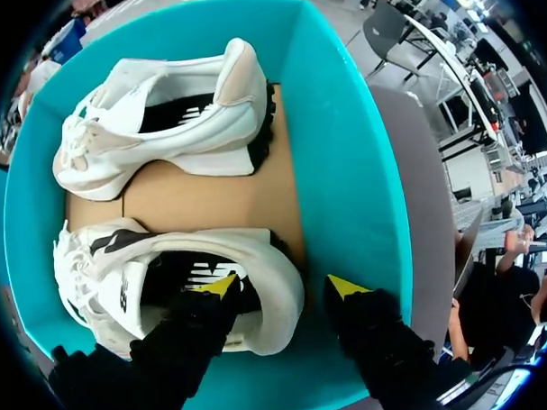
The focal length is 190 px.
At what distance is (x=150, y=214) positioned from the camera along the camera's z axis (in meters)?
0.18

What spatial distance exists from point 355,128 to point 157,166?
7.98 inches

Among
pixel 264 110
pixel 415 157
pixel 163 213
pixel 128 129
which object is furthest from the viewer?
pixel 415 157

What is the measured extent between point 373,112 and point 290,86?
138mm

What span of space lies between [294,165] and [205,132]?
11.3cm

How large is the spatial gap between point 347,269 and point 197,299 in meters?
0.09

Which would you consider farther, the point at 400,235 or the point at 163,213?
the point at 163,213

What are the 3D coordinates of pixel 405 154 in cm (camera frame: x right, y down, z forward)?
(21.3, -8.3, 24.5)

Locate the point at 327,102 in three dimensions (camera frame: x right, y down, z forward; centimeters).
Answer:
(3.5, -6.9, 11.0)

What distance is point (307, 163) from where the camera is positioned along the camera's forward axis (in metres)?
0.16

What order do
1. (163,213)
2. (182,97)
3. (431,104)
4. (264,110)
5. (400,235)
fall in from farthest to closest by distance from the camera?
(431,104) → (163,213) → (182,97) → (264,110) → (400,235)

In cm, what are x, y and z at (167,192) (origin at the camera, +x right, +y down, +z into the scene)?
(-11.6, -1.4, 18.4)

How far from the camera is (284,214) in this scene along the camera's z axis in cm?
19.7

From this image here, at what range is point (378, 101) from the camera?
0.26 metres

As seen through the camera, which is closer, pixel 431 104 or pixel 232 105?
pixel 232 105

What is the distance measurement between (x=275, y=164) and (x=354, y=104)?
0.420ft

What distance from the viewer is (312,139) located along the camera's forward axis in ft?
0.48

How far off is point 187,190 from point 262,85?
130mm

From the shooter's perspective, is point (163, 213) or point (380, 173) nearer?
point (380, 173)

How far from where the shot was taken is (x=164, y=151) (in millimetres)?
117

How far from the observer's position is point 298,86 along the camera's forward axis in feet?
0.51

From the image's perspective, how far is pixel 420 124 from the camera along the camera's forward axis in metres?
0.27

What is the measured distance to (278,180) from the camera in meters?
0.20
